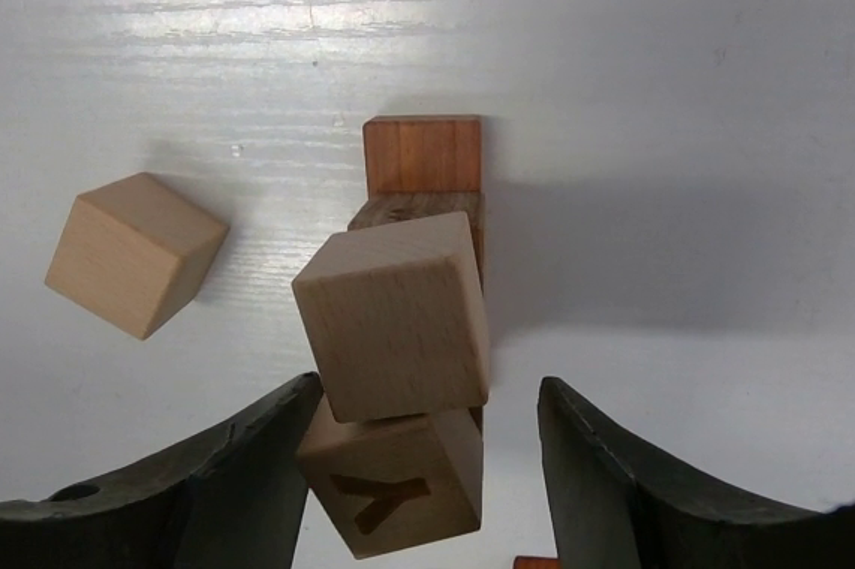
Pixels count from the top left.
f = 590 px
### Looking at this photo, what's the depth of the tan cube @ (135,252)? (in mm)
151 mm

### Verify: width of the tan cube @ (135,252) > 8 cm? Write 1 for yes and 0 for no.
0

